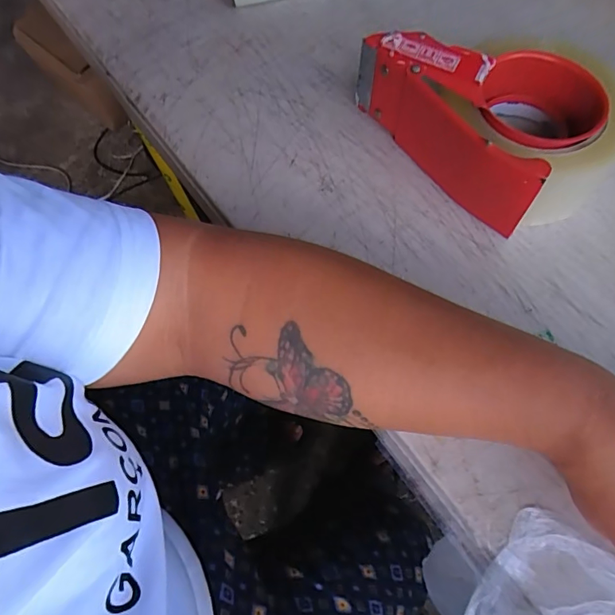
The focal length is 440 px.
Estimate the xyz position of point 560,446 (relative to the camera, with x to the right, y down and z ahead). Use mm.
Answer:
(110, 60, 188)

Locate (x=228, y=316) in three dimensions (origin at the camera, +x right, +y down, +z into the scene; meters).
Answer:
(-0.038, 0.004, 0.218)

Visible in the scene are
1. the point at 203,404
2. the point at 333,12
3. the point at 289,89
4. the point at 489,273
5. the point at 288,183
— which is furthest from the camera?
the point at 203,404

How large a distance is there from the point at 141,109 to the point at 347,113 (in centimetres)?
16.9

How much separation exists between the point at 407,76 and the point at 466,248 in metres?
0.115

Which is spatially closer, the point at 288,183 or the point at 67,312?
the point at 67,312

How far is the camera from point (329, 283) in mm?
217

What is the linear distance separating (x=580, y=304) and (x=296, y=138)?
22.7 centimetres

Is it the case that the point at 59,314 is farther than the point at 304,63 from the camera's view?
No

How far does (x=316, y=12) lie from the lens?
0.393 meters

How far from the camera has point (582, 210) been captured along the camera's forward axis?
0.286 meters

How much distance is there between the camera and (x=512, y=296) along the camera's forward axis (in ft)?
0.893

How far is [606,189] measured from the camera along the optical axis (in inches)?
11.48

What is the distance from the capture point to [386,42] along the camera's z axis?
0.281m

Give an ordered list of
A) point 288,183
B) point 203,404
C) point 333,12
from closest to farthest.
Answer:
point 288,183 < point 333,12 < point 203,404

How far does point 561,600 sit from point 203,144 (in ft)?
1.173

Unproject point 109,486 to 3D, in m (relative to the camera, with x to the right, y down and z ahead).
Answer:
(-0.084, 0.076, 0.195)

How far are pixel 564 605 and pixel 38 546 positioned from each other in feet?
0.747

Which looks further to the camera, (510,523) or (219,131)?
(219,131)

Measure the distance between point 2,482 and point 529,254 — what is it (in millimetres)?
290

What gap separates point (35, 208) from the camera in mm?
195

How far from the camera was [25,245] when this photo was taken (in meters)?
0.183

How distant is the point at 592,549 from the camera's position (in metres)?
0.213
